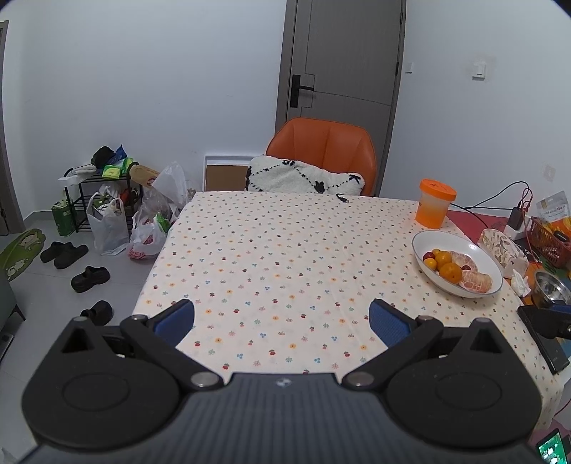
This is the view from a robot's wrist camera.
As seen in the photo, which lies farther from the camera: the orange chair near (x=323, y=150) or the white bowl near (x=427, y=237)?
The orange chair
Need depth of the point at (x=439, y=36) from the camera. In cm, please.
~104.9 cm
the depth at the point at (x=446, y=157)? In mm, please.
~1240 mm
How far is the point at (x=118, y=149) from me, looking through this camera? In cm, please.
~157.2 cm
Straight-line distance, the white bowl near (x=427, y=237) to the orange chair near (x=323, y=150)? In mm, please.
~748 mm
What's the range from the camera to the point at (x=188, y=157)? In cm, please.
~177.1 cm
